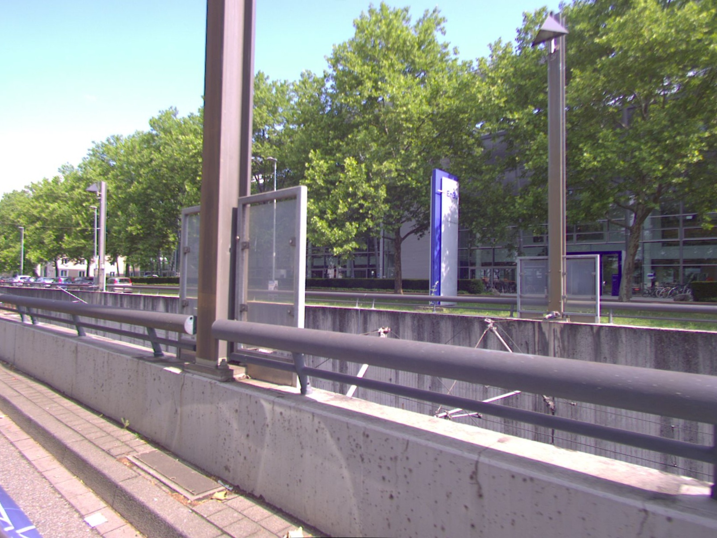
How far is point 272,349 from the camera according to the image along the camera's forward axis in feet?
48.0

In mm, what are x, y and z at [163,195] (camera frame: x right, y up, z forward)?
(-18737, 6847, 42301)

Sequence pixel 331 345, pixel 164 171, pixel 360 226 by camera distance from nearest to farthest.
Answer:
pixel 360 226
pixel 331 345
pixel 164 171

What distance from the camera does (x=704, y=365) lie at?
24.7 ft

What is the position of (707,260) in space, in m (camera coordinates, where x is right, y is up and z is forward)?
(32.26, 0.73, 42.51)

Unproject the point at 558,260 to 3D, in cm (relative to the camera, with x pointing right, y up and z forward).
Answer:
(1823, 78, 4148)

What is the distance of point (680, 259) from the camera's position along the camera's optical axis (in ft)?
137

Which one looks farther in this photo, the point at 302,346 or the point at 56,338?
the point at 302,346

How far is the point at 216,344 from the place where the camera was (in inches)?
665

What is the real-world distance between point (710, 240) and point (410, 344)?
35623mm

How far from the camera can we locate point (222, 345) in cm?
1645

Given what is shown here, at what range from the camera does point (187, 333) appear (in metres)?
18.2

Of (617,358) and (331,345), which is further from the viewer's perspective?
(331,345)

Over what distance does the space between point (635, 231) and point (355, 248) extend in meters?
42.9

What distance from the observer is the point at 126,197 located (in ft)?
150

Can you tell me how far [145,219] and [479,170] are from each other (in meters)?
34.3

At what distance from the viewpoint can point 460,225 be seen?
1951 centimetres

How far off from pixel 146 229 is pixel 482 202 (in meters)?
34.7

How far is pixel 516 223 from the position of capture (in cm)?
2229

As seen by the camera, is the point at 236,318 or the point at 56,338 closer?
the point at 56,338

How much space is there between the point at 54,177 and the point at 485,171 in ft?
218

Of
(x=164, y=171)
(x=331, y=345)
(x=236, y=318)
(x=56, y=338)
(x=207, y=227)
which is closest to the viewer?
(x=56, y=338)

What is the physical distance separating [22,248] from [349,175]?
85.7 metres
